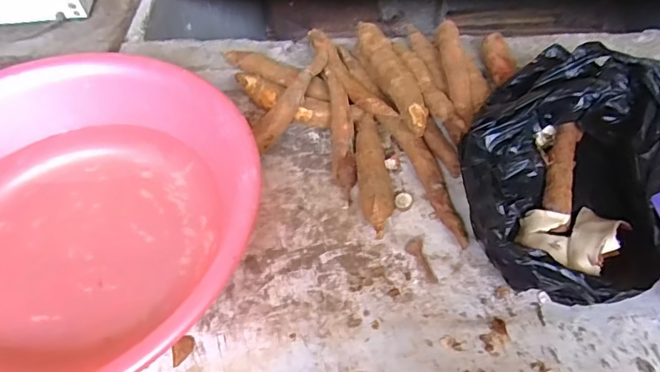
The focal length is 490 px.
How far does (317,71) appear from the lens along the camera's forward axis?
64.7 centimetres

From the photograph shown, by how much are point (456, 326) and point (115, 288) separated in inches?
13.98

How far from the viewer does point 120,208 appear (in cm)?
58.4

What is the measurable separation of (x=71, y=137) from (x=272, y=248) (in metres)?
0.295

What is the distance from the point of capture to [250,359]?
1.582 feet

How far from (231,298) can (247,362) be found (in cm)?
7.3

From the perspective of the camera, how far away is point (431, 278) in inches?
20.60

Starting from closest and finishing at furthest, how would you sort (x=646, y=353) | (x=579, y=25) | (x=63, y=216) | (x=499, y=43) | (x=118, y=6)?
(x=646, y=353), (x=63, y=216), (x=499, y=43), (x=118, y=6), (x=579, y=25)

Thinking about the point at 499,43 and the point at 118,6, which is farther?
the point at 118,6

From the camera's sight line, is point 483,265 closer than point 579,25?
Yes

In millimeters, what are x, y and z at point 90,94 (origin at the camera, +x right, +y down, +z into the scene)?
(-279, -107, 591)

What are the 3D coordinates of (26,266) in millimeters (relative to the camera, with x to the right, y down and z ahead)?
(-325, 87, 541)

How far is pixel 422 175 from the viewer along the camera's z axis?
1.922 ft

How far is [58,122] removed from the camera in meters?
0.612

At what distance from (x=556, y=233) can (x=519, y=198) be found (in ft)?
0.179

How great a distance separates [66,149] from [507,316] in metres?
0.554

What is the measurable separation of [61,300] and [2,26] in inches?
19.34

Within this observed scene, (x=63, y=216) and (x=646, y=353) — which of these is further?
(x=63, y=216)

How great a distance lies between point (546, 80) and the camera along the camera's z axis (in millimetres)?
548

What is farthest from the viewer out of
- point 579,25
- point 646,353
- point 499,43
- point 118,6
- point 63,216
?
point 579,25

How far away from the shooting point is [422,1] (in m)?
1.529

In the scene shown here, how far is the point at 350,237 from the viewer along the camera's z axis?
1.841ft

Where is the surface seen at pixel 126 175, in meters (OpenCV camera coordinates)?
(-0.247, -0.013, 0.612)
